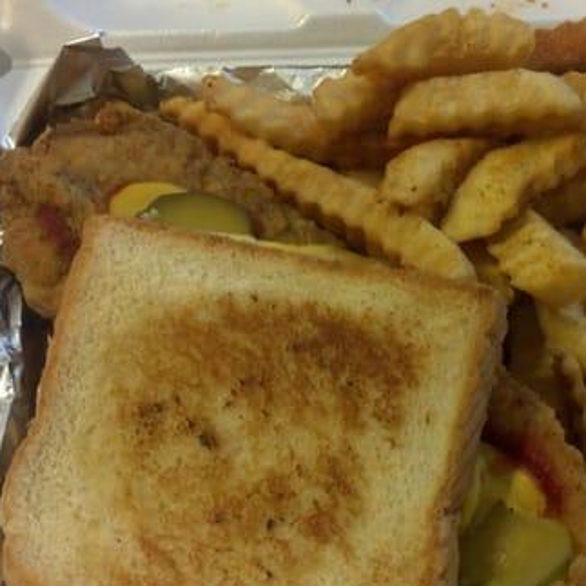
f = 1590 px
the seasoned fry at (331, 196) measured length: 9 centimeters
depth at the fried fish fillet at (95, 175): 43 centimeters
